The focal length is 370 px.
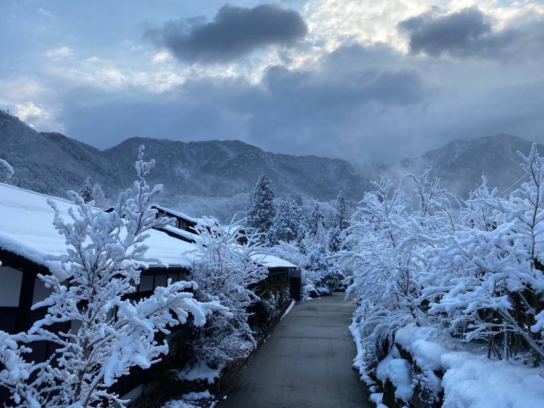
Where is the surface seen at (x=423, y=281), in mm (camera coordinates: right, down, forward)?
(2026, 1042, 5000)

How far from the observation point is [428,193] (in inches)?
496

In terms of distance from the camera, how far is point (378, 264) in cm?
927

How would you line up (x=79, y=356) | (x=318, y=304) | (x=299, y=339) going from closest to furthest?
(x=79, y=356)
(x=299, y=339)
(x=318, y=304)

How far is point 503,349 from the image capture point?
605cm

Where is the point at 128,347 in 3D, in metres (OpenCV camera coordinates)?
(-1.29, 1.29, 3.35)

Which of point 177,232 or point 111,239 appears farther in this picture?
point 177,232

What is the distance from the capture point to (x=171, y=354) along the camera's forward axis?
412 inches

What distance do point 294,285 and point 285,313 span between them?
9.73 meters

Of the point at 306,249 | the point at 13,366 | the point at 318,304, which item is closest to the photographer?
the point at 13,366

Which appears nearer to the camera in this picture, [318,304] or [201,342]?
[201,342]

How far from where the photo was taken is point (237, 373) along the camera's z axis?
476 inches

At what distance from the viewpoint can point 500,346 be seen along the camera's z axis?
630 cm

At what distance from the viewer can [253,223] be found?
51.2m

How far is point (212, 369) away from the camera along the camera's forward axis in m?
10.4

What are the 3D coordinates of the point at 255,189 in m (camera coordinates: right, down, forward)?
(-2.37, -2.08, 53.19)

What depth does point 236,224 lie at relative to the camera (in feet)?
42.5

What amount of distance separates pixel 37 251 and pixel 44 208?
5504 millimetres

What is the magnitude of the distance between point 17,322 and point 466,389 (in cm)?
602

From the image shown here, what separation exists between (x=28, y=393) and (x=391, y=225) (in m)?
6.44

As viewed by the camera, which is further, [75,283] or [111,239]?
[75,283]

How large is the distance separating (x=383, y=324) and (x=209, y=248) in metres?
5.17

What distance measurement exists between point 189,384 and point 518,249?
327 inches
